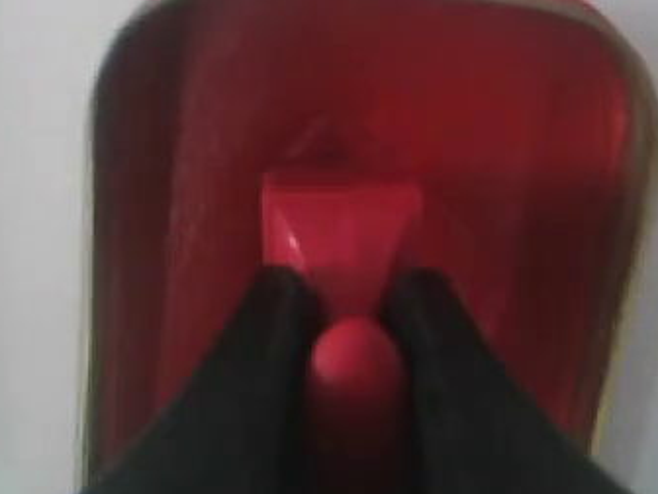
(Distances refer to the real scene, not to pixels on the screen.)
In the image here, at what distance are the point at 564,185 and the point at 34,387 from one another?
10.5cm

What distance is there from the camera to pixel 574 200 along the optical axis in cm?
17.2

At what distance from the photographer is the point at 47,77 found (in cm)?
17.4

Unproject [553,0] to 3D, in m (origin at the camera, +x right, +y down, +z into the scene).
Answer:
(0.038, -0.042, 0.161)

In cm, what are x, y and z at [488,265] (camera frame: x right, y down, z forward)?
(2.9, 0.3, 17.6)

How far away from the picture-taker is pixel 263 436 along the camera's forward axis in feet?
0.286

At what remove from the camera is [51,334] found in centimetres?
18.5

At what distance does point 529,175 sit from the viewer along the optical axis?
0.557ft

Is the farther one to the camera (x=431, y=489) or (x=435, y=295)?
(x=435, y=295)

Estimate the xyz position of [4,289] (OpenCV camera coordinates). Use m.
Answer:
(-0.060, 0.007, 0.183)

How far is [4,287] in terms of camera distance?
0.601 feet

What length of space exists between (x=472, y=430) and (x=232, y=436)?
0.067 ft

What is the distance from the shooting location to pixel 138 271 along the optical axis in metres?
0.174

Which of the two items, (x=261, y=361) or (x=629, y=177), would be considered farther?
(x=629, y=177)

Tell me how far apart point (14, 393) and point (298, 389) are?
10.5cm

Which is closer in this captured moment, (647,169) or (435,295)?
(435,295)

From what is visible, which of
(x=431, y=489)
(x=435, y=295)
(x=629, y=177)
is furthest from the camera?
(x=629, y=177)

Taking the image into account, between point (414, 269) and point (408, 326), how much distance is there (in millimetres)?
11

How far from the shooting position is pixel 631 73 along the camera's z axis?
16.5 cm

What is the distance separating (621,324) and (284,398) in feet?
0.348

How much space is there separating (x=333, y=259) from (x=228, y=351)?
0.021 metres

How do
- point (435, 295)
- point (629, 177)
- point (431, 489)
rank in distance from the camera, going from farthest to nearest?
point (629, 177), point (435, 295), point (431, 489)

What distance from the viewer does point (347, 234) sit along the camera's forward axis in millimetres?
116
